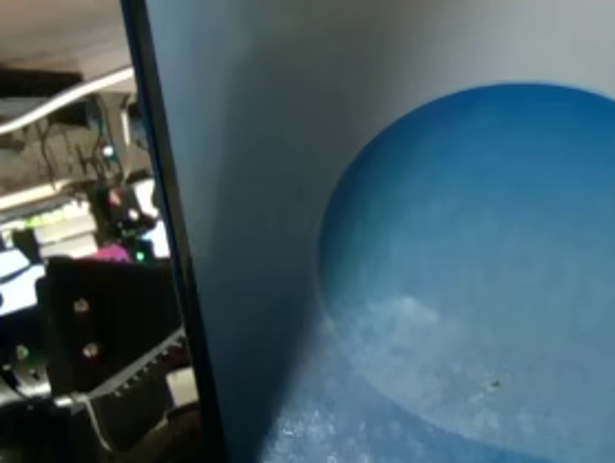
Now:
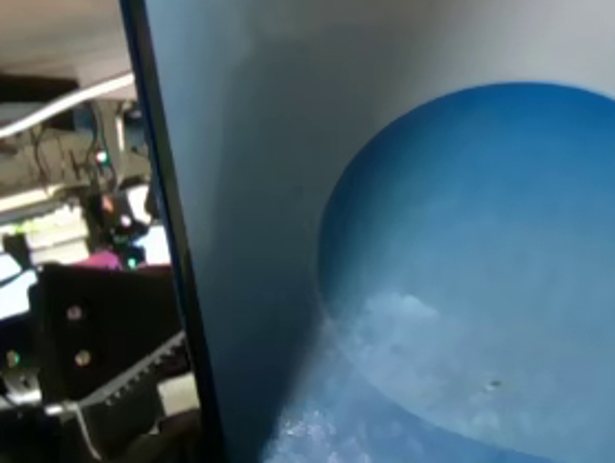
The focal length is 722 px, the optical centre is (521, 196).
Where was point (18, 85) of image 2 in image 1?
[21, 80]
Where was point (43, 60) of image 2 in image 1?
[45, 54]
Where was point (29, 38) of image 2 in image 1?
[32, 33]
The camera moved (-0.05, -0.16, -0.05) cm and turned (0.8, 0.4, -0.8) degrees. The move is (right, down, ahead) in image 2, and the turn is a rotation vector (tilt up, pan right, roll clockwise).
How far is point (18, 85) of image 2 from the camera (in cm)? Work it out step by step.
Match in image 1: (21, 80)
Lens distortion: too large to triangulate
Depth by eye ≈ 49.6 cm
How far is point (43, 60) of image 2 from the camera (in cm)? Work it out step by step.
Match in image 1: (45, 54)
Lens distortion: too large to triangulate
Depth by eye ≈ 45.1 cm
